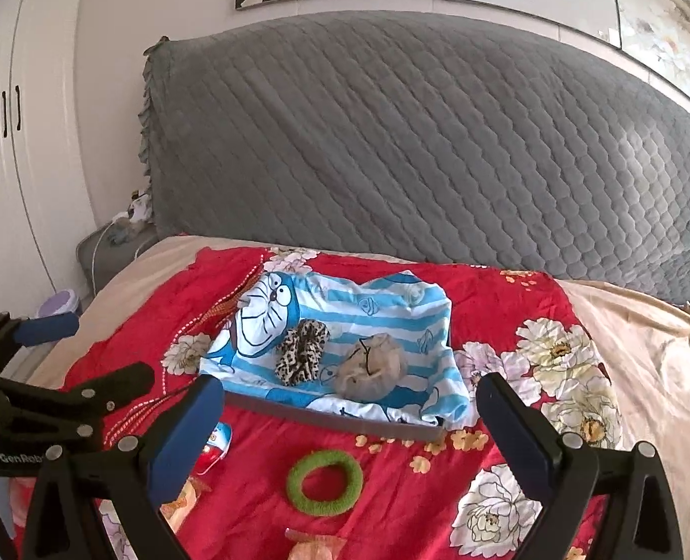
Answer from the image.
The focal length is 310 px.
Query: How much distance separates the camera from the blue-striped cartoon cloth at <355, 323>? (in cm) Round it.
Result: about 47 cm
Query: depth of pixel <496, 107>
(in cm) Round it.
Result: about 52 cm
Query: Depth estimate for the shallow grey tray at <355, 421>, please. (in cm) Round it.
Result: about 31 cm
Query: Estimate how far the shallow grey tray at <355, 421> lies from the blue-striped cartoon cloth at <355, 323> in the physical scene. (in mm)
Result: about 188 mm
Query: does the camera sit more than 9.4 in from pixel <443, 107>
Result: yep
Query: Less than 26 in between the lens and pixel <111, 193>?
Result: nope
